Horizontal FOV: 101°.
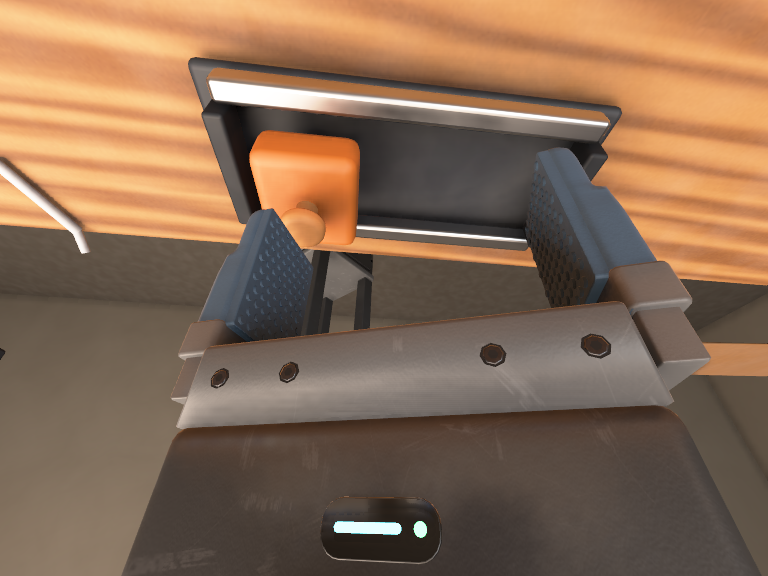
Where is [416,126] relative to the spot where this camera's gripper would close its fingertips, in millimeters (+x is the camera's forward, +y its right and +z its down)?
(43, 10, -60)

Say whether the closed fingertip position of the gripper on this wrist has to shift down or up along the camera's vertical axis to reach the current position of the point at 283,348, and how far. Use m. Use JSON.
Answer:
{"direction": "down", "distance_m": 0.041}

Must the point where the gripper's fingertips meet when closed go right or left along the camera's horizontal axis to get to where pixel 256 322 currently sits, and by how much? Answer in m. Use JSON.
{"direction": "left", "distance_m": 0.049}

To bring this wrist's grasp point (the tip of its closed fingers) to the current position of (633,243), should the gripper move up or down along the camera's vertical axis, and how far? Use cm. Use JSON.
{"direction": "down", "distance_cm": 1.7}

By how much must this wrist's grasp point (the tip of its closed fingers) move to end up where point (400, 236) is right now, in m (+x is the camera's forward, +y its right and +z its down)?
(0.086, 0.003, -0.008)

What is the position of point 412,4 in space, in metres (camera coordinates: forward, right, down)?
(0.140, 0.013, -0.125)

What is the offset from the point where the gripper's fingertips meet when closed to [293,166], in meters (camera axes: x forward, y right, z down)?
(0.015, -0.049, -0.028)

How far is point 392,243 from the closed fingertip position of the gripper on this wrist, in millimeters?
134

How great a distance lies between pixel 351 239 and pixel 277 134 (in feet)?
0.207

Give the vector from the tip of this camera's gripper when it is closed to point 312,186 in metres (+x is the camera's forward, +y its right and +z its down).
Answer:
(0.023, -0.042, -0.021)

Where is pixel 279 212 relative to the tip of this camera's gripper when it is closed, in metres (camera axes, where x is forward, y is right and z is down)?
(0.037, -0.062, -0.012)

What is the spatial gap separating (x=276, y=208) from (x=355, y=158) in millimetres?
48

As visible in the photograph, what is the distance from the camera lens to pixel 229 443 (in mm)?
63

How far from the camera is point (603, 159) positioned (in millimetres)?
158

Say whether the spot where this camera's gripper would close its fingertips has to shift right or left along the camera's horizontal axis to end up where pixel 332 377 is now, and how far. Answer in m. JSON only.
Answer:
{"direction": "left", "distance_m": 0.019}

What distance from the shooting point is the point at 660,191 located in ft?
0.710

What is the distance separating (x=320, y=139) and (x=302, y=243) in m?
0.050

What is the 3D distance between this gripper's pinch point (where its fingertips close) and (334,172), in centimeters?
4.3

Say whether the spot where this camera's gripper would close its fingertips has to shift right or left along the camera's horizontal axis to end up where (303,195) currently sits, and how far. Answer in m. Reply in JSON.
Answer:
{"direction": "left", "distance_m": 0.047}

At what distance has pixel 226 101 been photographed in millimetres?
147
